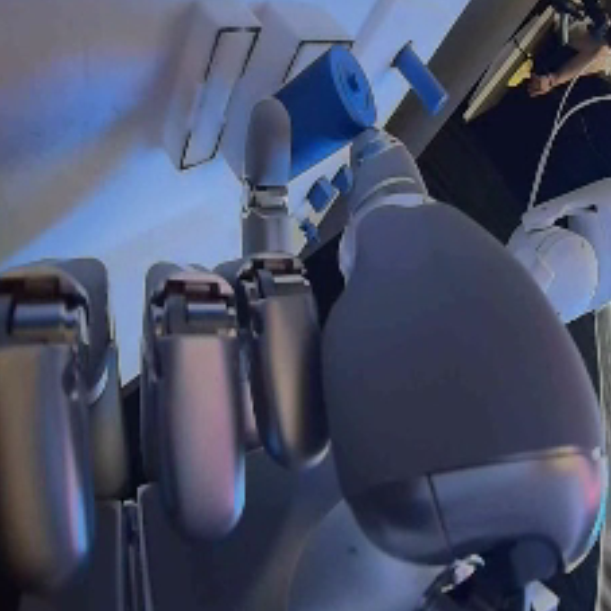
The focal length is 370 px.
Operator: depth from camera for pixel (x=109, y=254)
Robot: 6.4 in.
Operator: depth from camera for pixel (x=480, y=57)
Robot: 17.8 in.
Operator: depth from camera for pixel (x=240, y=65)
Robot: 4.4 in.
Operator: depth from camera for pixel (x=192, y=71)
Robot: 4.1 in.
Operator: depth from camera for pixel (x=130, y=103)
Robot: 4.2 in.
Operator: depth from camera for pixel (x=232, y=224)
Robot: 9.9 in.
